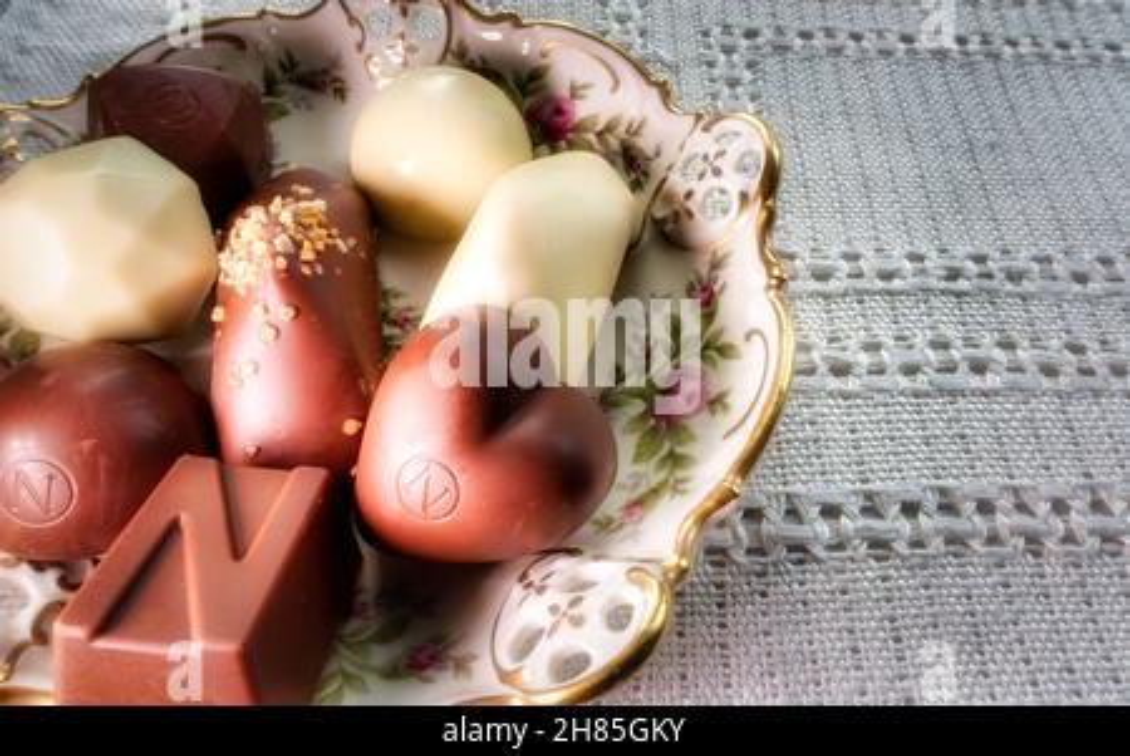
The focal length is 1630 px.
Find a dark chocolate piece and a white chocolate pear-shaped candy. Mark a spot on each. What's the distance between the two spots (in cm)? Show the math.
Dark chocolate piece: pixel (297, 325), depth ≈ 21.3 cm
White chocolate pear-shaped candy: pixel (546, 252), depth ≈ 21.9 cm
Offset across the image ≈ 3.4 cm
Depth offset = 21.9 − 21.3 = 0.6 cm
Straight-line distance = √(offset across the image² + depth offset²) = √(3.4² + 0.6²) = 3.5 cm
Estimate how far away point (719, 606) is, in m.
0.213
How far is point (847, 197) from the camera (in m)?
0.259
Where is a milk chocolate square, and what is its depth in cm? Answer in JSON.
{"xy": [214, 594], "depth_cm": 18.5}
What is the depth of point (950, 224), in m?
0.256
